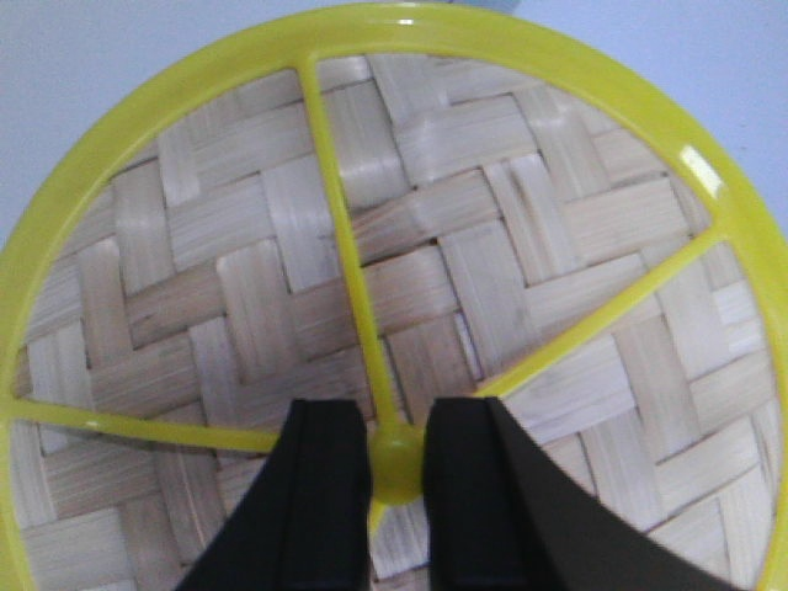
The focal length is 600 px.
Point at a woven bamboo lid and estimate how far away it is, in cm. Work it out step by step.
Pixel: (523, 257)
Endpoints: (29, 317), (762, 314)
Apparent size = sqrt((762 - 29)^2 + (317 - 314)^2) = 733 px
Actual size: about 18.7 cm
Distance from the camera = focal length * actual size / apparent size = 600 * 18.7 / 733 = 15.3 cm
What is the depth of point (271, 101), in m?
0.162
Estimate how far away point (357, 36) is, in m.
0.167
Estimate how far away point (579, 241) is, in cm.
15.4
